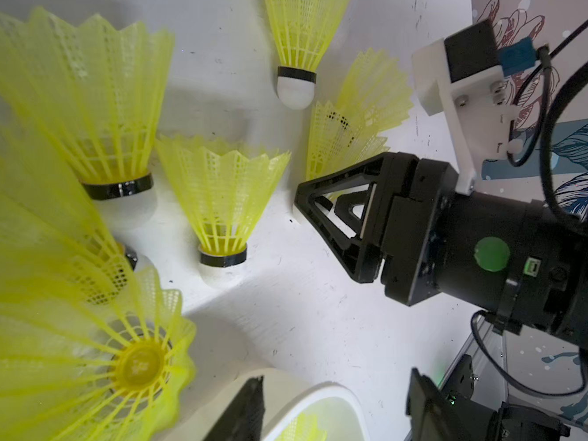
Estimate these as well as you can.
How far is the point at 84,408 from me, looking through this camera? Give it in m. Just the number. 0.132
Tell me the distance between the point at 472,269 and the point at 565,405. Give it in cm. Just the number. 72.6
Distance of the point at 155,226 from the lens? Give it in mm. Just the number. 168
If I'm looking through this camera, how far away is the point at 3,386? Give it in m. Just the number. 0.114
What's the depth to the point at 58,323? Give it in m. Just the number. 0.127
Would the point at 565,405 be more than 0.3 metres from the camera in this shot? yes
